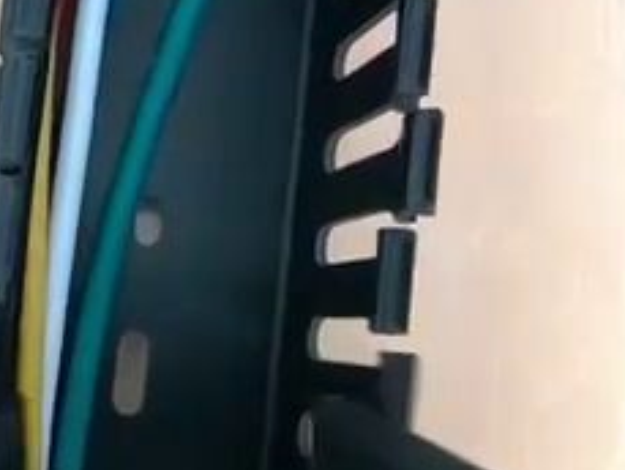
Question: camera to the spot at [1, 323] distance pls
Answer: 9.5 centimetres.

Question: Next, the distance between the spot at [1, 323] and the spot at [317, 370].
Answer: 4.6 centimetres.

Question: 8 centimetres — is the spot at [15, 370] closer than that to the camera? Write 1 for yes and 0 for no.
Answer: 0

Question: From the spot at [178, 291], how far is the spot at [560, 312]?
Answer: 7.3 centimetres.

